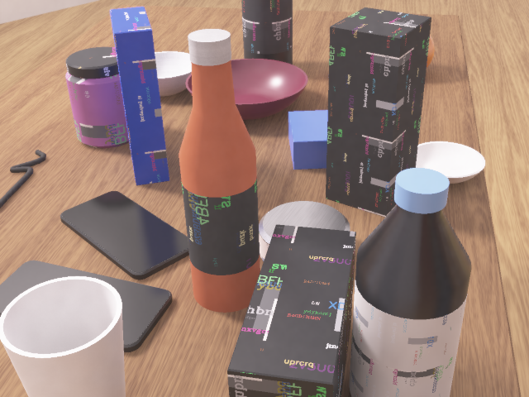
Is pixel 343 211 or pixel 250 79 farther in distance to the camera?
pixel 250 79

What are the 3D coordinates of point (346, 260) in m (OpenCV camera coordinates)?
(0.058, 0.044, 0.469)

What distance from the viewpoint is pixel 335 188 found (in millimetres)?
701

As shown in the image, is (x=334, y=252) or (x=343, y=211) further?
(x=343, y=211)

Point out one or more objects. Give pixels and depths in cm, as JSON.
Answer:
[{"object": "bottle", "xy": [409, 295], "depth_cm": 38.2}, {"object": "phone", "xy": [127, 234], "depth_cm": 65.4}]

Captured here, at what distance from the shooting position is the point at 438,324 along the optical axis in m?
0.394

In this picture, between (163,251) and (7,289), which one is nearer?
(7,289)

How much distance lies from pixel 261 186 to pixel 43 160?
273 mm

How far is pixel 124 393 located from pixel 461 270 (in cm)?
23.5

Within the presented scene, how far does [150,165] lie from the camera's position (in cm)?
74.2

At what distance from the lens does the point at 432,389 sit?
0.425 meters

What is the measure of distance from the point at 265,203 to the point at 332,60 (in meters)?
0.170

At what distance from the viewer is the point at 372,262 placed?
39.6 cm

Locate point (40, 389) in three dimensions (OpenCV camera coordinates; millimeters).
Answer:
(-134, 114, 398)

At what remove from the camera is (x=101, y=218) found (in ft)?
2.228

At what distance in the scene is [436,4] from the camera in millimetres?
4088

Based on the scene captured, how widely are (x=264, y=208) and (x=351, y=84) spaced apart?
0.531ft

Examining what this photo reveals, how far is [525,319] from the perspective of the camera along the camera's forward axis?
5.495 ft
